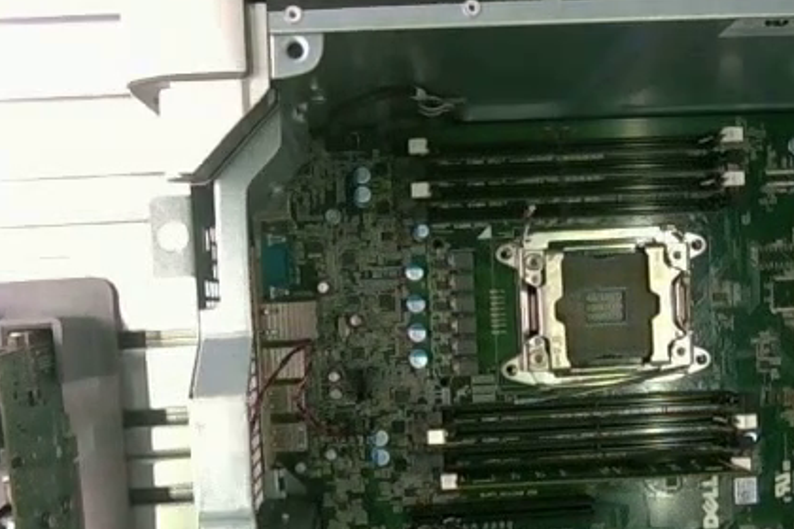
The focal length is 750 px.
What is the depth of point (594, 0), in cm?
21.1
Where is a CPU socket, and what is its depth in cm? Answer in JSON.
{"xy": [602, 293], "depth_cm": 35.9}
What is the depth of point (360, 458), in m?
0.362
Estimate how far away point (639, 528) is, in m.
0.367
